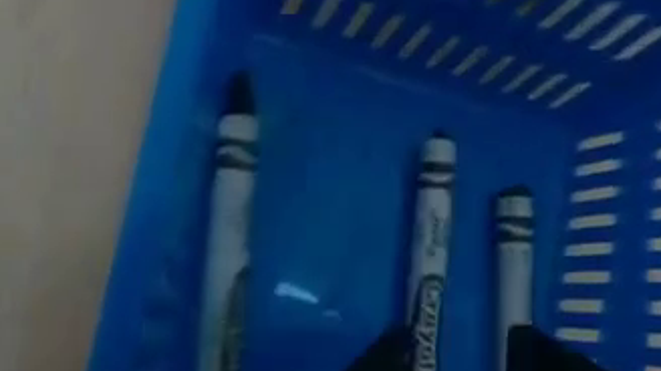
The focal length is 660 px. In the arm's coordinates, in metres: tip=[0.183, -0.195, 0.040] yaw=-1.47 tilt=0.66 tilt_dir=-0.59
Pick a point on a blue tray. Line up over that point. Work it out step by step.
Blue tray: at (428, 1)
Where the gripper would land: (361, 347)
Error right in the picture ≈ 0.001 m
Error up in the picture ≈ 0.071 m
Picture right, in the arm's axes = (cos(yaw), sin(yaw)) = (cos(-1.47), sin(-1.47)) = (0.101, -0.995)
Picture up, in the arm's axes = (-sin(yaw), cos(yaw)) = (0.995, 0.101)
Move = error right × picture right + error up × picture up = 0.001 × (0.101, -0.995) + 0.071 × (0.995, 0.101) = (0.071, 0.006) m
Goal = tip + move = (0.183, -0.195) + (0.071, 0.006) = (0.254, -0.189) m
Length of the move = √(0.071² + 0.006²) = 0.071 m
Lined up before moving (within 0.02 m)? 0.071 ≥ 0.02, so no
